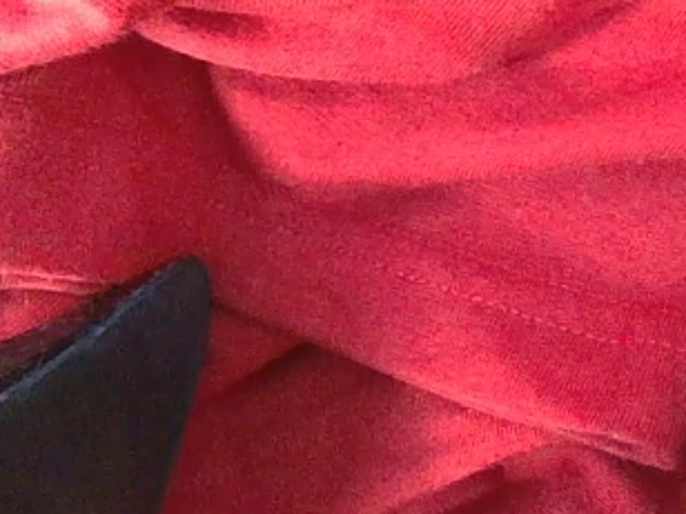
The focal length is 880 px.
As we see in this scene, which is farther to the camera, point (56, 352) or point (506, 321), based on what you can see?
point (506, 321)

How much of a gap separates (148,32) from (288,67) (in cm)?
1.9

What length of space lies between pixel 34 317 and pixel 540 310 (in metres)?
0.073

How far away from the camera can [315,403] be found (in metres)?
0.145

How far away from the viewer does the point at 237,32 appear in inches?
4.49

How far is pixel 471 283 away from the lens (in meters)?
0.130

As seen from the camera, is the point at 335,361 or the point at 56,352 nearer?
the point at 56,352

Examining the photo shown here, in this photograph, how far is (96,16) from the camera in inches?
4.22

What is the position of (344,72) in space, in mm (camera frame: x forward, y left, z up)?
(113, 0, 24)

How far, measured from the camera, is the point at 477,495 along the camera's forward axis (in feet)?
0.474

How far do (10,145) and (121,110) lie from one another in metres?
0.015

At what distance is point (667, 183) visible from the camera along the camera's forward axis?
122mm

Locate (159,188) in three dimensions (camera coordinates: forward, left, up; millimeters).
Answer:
(134, 26, 10)

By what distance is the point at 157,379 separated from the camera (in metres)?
0.133

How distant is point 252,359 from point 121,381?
2.5 cm

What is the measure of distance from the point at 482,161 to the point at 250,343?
0.047m

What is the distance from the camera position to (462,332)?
0.129 m

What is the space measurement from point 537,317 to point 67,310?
0.068 meters

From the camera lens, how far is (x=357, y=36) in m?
0.109

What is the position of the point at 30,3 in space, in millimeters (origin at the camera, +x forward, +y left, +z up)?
(110, 37, 31)

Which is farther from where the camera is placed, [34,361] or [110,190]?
[110,190]
